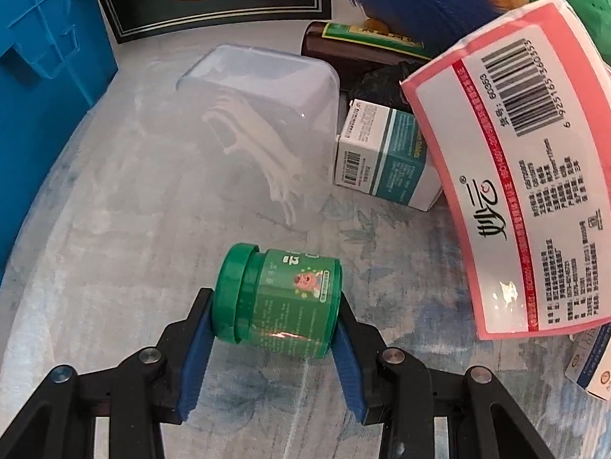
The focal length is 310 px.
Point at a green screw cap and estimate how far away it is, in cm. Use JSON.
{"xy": [279, 301], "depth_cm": 9.2}
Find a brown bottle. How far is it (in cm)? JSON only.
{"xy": [348, 47], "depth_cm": 16.7}
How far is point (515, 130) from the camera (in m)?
0.069
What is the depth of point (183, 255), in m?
0.153
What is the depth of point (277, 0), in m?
0.263
